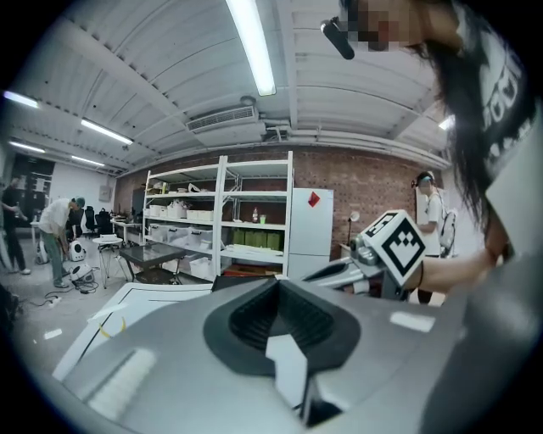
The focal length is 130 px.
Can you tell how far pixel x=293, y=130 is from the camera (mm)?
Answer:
around 2027 mm
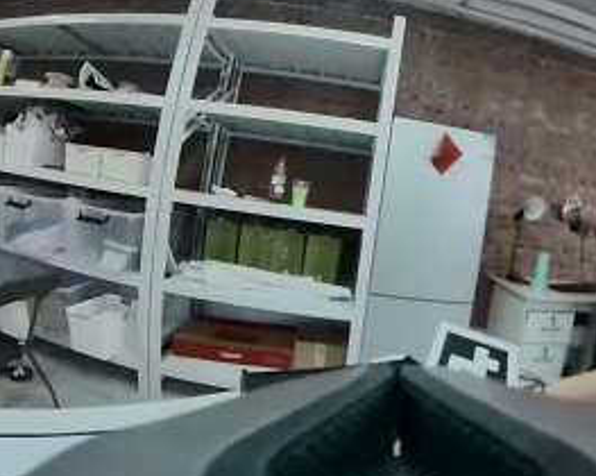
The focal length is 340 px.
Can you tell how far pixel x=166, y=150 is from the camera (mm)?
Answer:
around 1597 mm
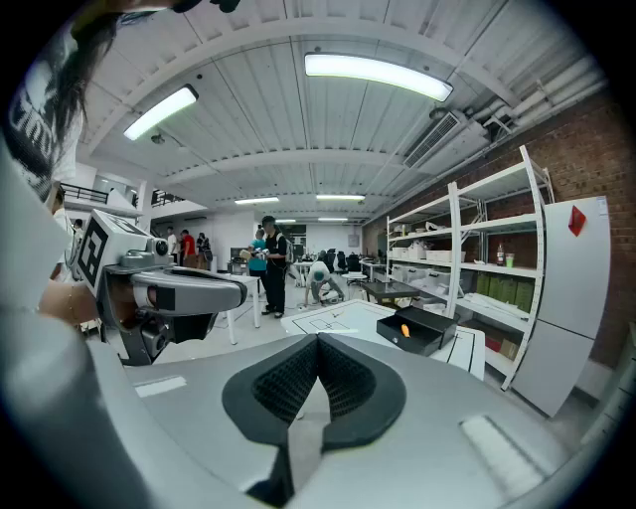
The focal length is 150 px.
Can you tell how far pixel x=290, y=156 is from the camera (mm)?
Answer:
around 2317 mm
